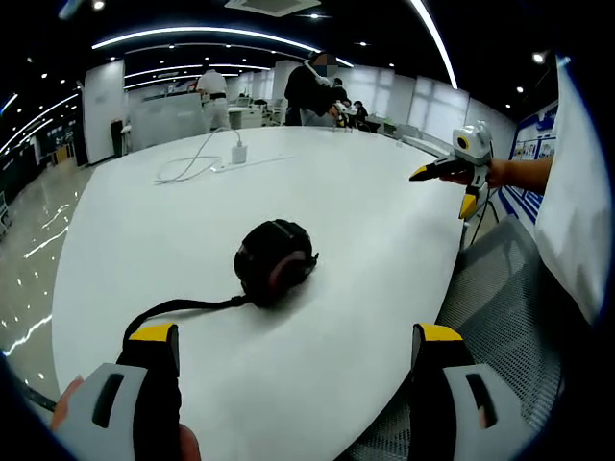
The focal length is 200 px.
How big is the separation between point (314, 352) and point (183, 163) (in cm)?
64.1

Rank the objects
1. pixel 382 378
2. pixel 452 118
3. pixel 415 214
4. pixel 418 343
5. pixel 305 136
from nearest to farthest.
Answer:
pixel 418 343, pixel 382 378, pixel 415 214, pixel 305 136, pixel 452 118

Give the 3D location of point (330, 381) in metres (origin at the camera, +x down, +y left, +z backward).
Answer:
(0.142, -0.026, -0.156)

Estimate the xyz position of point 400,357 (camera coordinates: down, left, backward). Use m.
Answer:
(0.139, -0.109, -0.178)

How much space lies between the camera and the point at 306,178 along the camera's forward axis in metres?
0.52

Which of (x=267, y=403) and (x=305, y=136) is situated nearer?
(x=267, y=403)

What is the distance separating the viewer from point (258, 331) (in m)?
0.19

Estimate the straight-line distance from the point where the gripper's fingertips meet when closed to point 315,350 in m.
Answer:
0.09

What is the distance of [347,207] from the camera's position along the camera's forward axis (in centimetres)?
42.3

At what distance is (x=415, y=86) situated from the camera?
3.75 m

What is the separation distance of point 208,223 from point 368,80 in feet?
21.26

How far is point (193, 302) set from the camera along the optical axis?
18.9cm

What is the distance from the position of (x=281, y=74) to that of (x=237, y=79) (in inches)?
59.48

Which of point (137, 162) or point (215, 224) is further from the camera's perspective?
point (137, 162)

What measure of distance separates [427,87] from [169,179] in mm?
6067

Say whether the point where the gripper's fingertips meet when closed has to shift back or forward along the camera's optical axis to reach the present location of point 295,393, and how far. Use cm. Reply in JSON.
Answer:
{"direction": "forward", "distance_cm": 2.8}

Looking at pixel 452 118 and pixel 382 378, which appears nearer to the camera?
pixel 382 378

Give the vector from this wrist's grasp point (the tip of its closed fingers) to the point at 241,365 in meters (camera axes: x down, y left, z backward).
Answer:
(0.068, 0.062, -0.043)

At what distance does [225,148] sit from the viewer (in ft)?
2.28

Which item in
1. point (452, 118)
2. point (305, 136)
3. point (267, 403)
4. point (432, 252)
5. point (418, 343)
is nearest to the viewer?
point (418, 343)

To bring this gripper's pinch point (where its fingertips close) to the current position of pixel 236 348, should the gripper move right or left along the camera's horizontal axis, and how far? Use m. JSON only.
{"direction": "left", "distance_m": 0.069}

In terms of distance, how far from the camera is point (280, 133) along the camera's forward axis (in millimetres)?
1001

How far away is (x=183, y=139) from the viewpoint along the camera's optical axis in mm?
821

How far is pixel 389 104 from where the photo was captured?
446.4cm

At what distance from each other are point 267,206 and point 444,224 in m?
0.45

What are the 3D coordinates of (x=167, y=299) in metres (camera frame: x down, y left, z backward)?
(0.080, 0.164, -0.199)

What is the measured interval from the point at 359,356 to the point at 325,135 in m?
1.18
